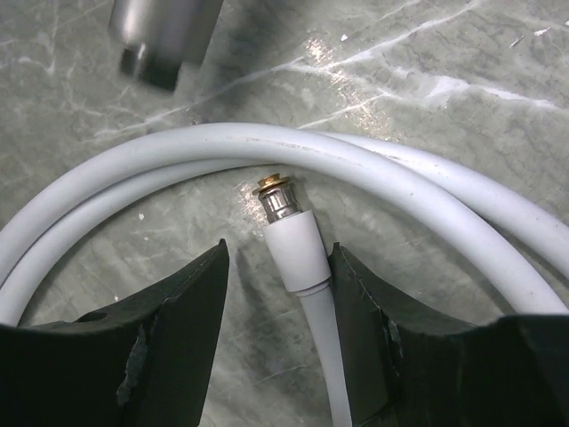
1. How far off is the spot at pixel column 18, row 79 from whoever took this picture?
Approximately 0.188 metres.
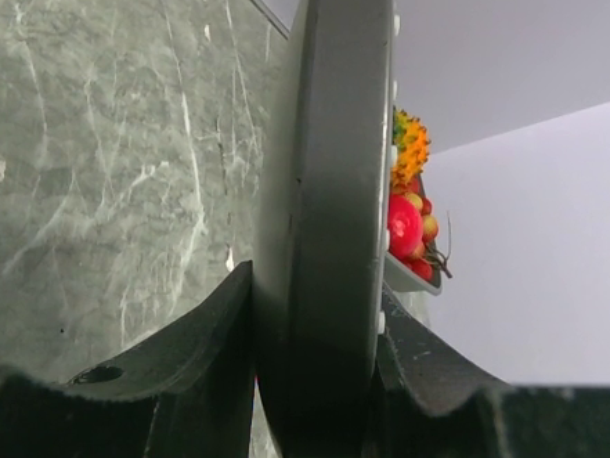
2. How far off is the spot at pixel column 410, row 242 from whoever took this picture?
Approximately 0.641 metres.
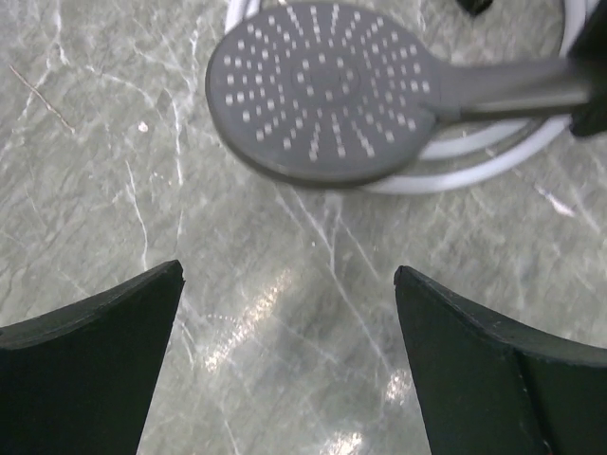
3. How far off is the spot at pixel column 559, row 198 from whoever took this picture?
Approximately 0.297 metres.
